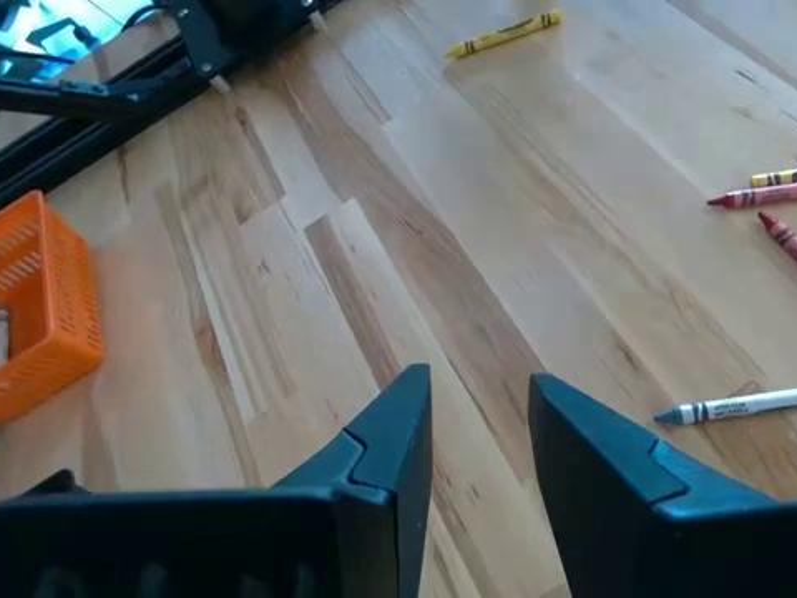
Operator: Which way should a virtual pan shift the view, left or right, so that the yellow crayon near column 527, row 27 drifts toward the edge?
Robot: left
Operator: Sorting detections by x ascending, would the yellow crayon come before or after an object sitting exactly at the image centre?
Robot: after
